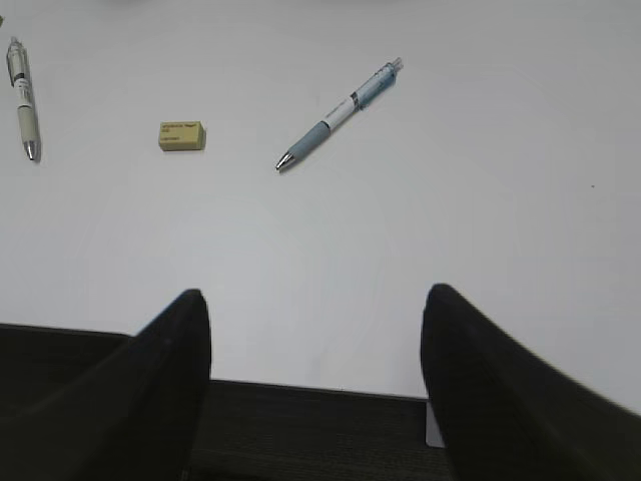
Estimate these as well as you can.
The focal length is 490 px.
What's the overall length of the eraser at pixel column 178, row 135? About 0.03 meters.
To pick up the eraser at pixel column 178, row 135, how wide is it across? About 0.02 meters.
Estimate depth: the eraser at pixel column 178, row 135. About 0.39 meters.
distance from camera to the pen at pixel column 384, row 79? About 0.40 meters.
